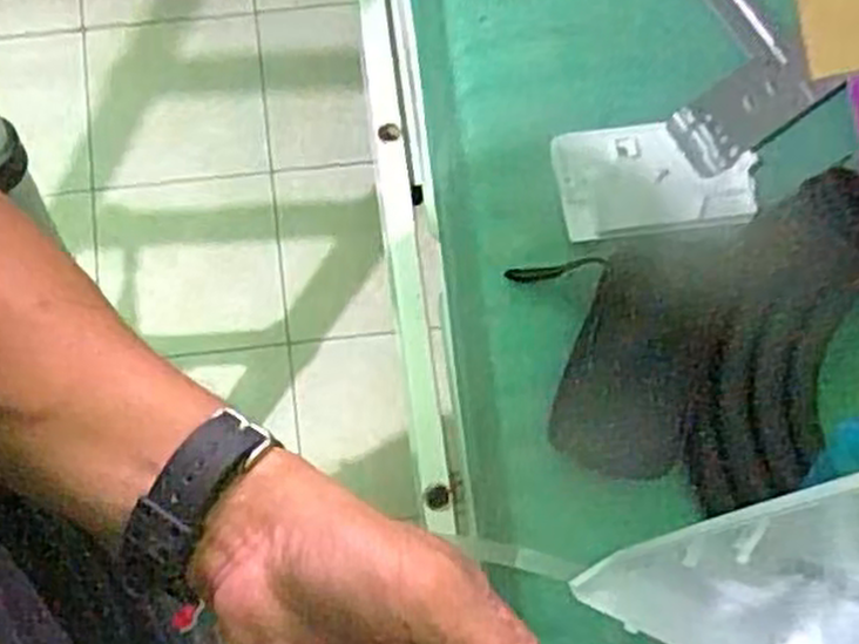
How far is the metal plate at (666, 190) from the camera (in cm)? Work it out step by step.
Endpoints: (556, 189), (757, 159)
Actual span ~ 17.4 cm
Span in the image = sqrt((757 - 556)**2 + (189 - 159)**2) = 203 px
Focal length ~ 930 px
Depth = focal length * actual span / span in the image = 930 * 17.4 / 203 = 79.7 cm
